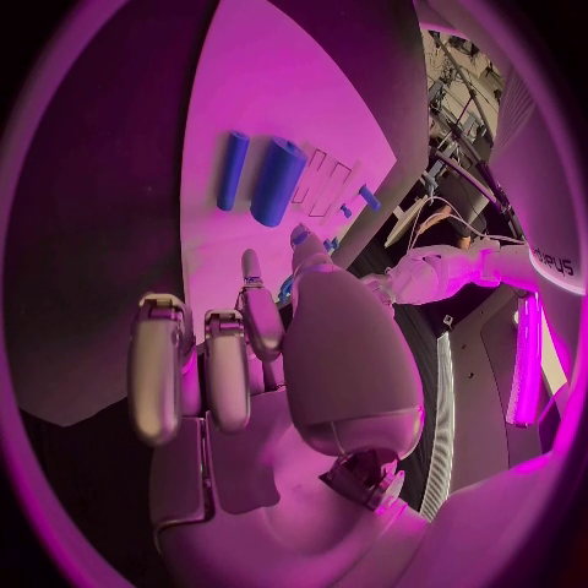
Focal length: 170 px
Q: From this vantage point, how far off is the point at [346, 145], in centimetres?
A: 16.4 cm
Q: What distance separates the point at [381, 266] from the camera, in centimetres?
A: 200.8 cm
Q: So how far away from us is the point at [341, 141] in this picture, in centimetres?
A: 15.5 cm
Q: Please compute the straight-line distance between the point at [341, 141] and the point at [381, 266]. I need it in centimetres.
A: 220.2 cm
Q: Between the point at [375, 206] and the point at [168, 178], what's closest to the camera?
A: the point at [168, 178]
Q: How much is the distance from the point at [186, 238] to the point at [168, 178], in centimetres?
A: 4.9 cm
